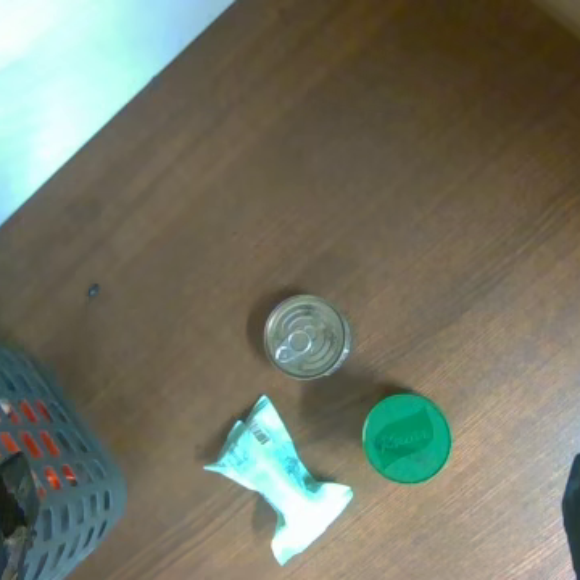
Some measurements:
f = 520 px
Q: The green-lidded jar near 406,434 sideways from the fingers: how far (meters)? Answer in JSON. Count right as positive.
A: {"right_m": 0.075}
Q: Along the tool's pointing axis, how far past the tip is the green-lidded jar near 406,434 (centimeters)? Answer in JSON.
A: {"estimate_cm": 23.7}
